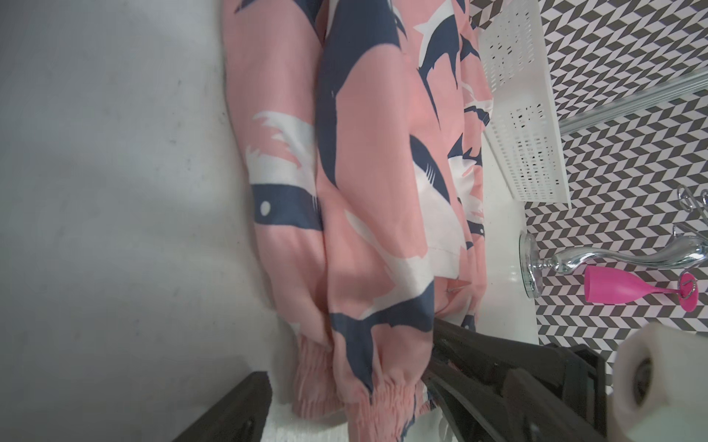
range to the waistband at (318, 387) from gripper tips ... 0.026 metres.
